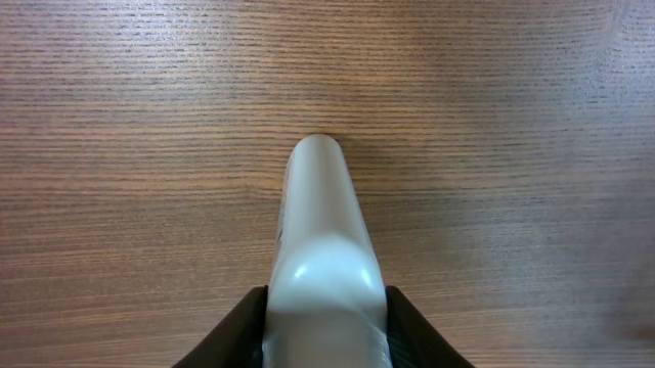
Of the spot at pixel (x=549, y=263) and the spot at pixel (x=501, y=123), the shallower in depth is the spot at pixel (x=501, y=123).
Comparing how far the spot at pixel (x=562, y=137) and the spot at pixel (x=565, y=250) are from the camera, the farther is the spot at pixel (x=565, y=250).
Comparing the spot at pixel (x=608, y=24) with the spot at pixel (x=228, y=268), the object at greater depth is the spot at pixel (x=228, y=268).
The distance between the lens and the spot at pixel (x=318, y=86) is one hundred forty-nine millimetres.
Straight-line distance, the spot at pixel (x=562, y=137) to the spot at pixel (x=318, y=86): one hundred twenty-three millimetres.
